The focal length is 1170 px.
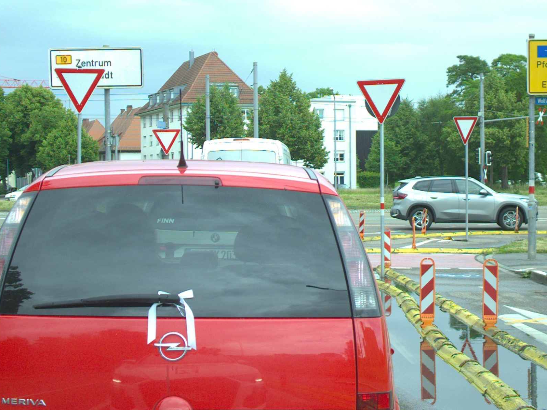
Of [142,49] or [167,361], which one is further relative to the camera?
[142,49]

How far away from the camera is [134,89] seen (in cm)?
2319

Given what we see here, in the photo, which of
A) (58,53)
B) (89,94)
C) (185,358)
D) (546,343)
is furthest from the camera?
(58,53)

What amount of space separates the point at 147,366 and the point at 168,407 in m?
0.16

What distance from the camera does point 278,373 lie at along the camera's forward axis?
3.94 meters

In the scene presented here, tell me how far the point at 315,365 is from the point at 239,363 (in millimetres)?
262

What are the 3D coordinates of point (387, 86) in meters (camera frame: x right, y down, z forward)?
(1.87, -1.93, 19.18)

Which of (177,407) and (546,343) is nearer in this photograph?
(177,407)

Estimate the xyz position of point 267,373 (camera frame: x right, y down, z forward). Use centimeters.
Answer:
(-2, 56, 394)

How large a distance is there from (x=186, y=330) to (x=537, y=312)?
11.2 m

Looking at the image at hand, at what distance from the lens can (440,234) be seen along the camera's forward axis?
106 feet

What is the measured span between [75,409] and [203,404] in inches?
17.0

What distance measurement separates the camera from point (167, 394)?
3.88 metres

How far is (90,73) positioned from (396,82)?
4.98 meters

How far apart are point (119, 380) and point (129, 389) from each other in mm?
47

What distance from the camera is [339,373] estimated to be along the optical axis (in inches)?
157

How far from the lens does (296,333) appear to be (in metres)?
3.94

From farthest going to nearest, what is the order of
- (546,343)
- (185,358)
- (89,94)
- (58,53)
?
(58,53) > (89,94) > (546,343) > (185,358)

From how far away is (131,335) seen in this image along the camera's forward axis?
390cm

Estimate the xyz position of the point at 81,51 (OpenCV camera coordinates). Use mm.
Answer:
(-3791, -3008, 23024)

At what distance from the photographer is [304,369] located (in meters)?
3.98

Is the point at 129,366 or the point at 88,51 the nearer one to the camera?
the point at 129,366

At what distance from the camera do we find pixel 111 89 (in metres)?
23.1
